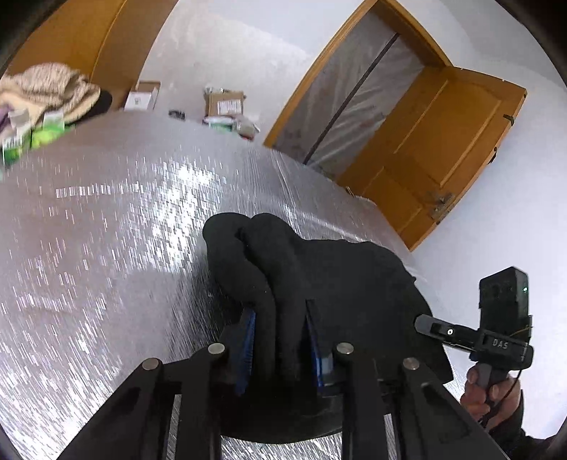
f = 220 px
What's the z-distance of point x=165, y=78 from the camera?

95.2 cm

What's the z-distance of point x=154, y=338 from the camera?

13.0 cm

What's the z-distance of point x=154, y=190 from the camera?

24.7 cm

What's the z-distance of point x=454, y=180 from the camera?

89.8 cm

